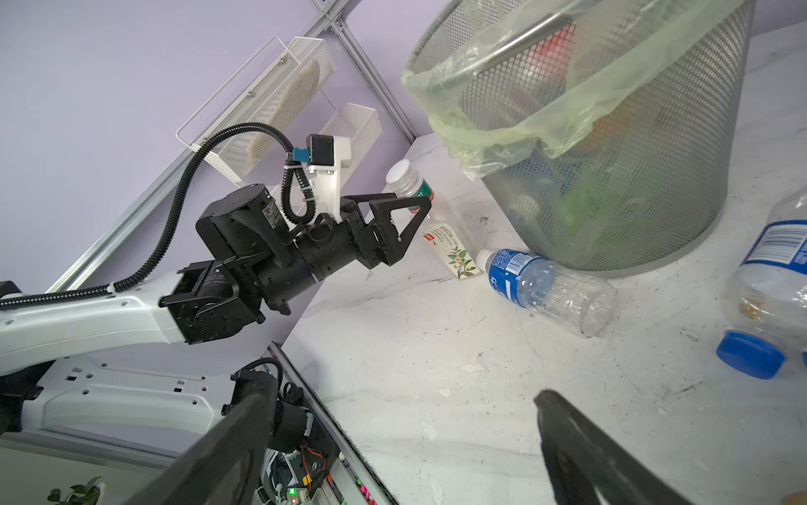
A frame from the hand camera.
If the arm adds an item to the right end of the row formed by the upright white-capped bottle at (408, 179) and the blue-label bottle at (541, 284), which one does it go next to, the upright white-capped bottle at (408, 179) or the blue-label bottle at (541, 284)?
the blue-label bottle
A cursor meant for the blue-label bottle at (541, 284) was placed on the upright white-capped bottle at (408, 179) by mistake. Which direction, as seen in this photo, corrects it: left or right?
right
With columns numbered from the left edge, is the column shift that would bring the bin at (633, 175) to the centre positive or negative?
negative
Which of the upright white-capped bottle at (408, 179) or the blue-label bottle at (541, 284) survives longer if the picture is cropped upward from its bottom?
the upright white-capped bottle
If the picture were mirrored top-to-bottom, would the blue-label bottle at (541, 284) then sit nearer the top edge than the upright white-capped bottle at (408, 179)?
yes
